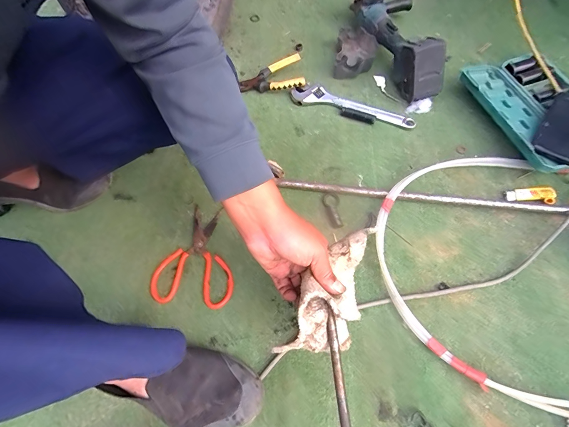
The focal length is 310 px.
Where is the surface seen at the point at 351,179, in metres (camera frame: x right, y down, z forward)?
(0.136, -0.070, 0.625)

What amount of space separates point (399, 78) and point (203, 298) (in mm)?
657

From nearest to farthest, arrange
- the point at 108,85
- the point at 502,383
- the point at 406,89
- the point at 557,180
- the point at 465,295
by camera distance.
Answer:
the point at 108,85 → the point at 502,383 → the point at 465,295 → the point at 557,180 → the point at 406,89

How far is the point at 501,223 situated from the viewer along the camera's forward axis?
570 mm

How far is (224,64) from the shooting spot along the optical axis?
0.354 m

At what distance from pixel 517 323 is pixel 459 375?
13.1 cm

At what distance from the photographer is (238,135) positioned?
0.347 meters

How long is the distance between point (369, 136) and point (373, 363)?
45.8 cm

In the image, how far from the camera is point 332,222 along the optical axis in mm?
582

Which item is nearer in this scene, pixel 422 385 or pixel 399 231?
pixel 422 385

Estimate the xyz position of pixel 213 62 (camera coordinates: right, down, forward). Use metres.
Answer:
(-0.080, -0.169, 0.343)

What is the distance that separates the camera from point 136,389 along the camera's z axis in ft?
1.393

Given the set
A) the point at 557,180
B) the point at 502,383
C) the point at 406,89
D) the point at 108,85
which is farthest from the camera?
the point at 406,89

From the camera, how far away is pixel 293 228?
35.4 cm

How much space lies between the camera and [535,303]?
0.499 metres

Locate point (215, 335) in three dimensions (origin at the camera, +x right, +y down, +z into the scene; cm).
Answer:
(-11.2, 19.9, 50.5)

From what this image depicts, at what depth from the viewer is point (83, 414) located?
0.483 m

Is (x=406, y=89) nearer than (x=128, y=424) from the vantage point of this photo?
No

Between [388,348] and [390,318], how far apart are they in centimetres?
4.5

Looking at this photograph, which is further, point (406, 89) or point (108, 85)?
point (406, 89)

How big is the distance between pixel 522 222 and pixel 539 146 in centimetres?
14.5

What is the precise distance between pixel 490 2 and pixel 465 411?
3.644 feet

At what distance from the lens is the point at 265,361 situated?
47.8cm
